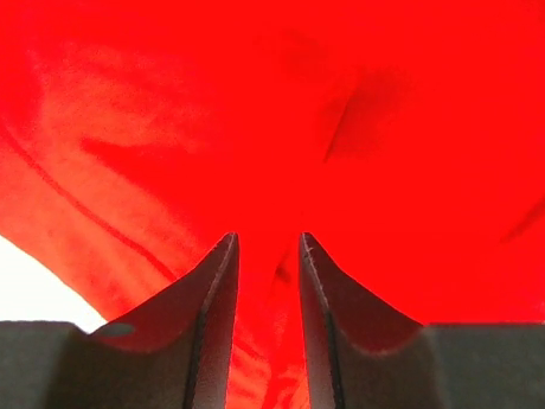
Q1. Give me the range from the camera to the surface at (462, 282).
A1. I'd estimate 18.6 cm.

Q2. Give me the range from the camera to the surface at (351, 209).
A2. I'd estimate 18.5 cm.

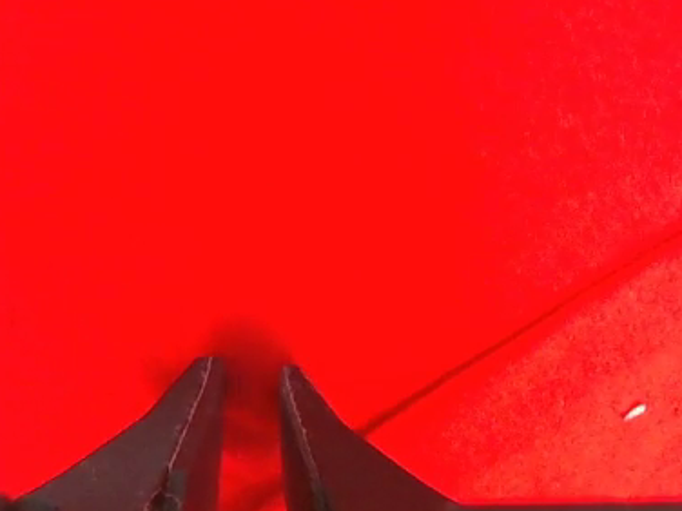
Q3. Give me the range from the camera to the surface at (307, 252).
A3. I'd estimate 13.7 cm.

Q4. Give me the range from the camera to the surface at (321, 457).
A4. I'd estimate 9.2 cm.

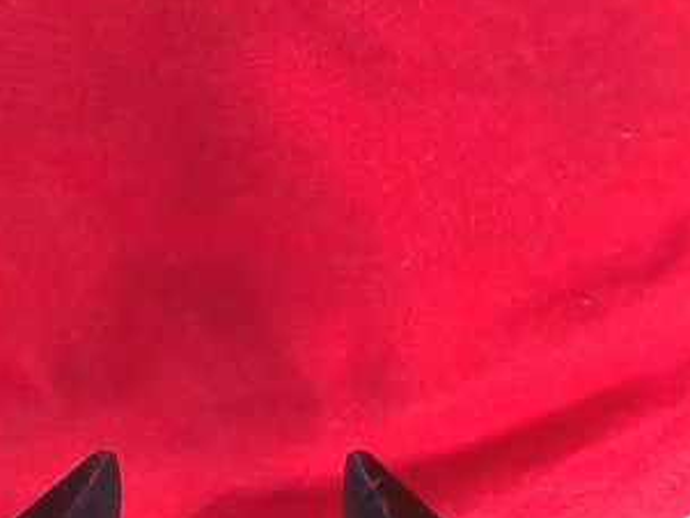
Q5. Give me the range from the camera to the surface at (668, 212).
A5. I'd estimate 14.1 cm.

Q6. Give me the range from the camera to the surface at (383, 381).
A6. I'd estimate 15.8 cm.

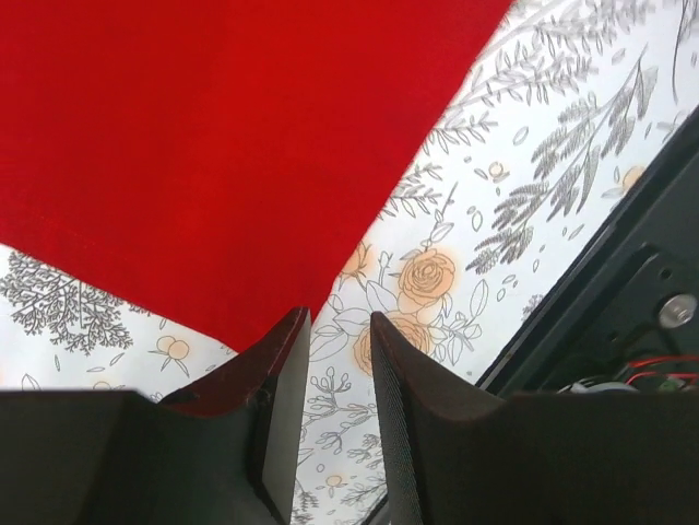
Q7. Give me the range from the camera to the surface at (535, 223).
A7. I'd estimate 19.7 cm.

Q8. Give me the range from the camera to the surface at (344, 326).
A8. I'd estimate 20.8 cm.

